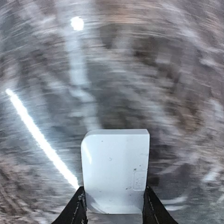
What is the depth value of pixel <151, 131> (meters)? 0.089 meters
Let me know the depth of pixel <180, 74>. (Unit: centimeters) 8.4 centimeters
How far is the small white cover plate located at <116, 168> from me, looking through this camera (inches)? 3.1 inches
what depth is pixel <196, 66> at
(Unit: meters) 0.082 meters
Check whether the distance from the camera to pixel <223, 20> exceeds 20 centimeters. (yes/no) no
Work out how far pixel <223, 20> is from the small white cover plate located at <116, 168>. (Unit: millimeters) 115 millimeters
